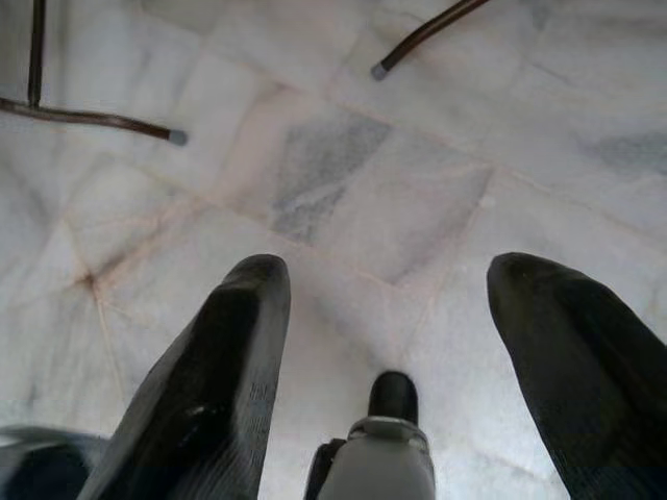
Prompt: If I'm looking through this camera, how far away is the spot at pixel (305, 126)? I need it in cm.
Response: 73.7 centimeters

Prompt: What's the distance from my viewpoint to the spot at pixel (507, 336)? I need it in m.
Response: 0.096 meters

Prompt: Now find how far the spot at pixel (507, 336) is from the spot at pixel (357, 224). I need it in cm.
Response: 58.8 centimeters

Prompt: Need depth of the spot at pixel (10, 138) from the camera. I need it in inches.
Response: 34.5 inches

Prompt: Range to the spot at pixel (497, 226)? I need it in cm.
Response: 64.0 centimeters

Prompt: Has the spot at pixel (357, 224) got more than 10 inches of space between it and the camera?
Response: yes

